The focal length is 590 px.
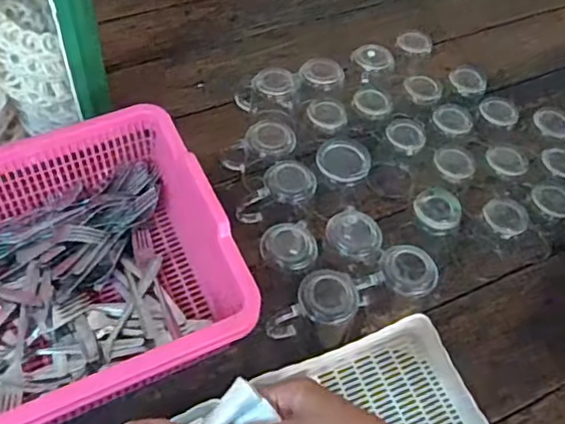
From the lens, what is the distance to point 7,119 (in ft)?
2.39

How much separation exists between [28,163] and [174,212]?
0.19m

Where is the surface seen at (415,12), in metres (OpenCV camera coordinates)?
(0.247, -0.375, 1.077)

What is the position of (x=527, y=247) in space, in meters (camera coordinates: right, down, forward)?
(0.309, 0.042, 0.760)

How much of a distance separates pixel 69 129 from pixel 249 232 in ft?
0.85

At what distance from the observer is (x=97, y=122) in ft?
2.36

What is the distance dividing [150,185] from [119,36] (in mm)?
394

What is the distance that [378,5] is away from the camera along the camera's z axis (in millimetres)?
1094

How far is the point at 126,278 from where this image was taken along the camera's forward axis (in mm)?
666

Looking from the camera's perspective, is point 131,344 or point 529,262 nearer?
point 131,344

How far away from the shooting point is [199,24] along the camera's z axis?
38.64 inches

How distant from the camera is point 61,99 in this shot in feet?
2.34

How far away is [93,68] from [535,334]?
1.995 ft

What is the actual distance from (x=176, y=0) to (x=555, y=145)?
0.65 meters

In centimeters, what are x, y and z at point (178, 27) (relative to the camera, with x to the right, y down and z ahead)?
(-18.0, -31.9, 98.2)

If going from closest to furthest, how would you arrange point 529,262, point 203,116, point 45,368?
point 45,368, point 529,262, point 203,116

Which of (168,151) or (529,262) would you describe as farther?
(529,262)

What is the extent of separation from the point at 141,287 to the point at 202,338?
119 mm

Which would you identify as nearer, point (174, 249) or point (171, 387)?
point (171, 387)

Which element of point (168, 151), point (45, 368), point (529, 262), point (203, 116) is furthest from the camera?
point (203, 116)

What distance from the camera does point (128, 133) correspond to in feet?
2.38

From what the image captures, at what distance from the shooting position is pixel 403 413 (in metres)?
0.64

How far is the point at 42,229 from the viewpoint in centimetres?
68.6
